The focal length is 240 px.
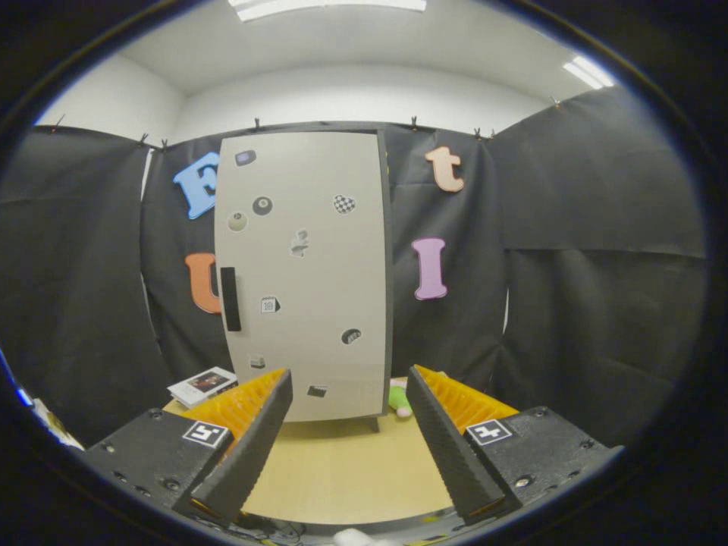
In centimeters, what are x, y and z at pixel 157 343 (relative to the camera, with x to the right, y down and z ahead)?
(-99.4, 39.9, 81.4)

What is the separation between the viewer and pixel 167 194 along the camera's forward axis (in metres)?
0.868

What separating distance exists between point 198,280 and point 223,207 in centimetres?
66.2

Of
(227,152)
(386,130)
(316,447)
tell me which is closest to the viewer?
(227,152)

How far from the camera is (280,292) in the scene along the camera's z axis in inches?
18.89

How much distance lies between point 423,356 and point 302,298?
844 millimetres

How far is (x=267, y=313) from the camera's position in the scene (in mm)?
478

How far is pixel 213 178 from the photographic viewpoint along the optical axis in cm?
93.5

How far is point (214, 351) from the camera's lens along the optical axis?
89.3 cm

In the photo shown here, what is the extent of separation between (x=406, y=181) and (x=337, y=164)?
2.263 feet

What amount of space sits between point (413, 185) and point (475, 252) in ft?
1.533

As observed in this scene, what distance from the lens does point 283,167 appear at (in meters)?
0.455

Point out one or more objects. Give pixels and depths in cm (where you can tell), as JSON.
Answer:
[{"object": "black vertical handle", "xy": [230, 299], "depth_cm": 45.8}, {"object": "wooden table", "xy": [344, 463]}, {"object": "shoe cabinet", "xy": [305, 265], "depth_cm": 48.6}]

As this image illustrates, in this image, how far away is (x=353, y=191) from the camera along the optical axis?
49.1 cm

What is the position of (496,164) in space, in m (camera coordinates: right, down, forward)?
(0.736, -0.674, 1.055)

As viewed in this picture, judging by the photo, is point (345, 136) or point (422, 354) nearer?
point (345, 136)

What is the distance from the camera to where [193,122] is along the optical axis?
90.2cm

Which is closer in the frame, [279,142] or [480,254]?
[279,142]
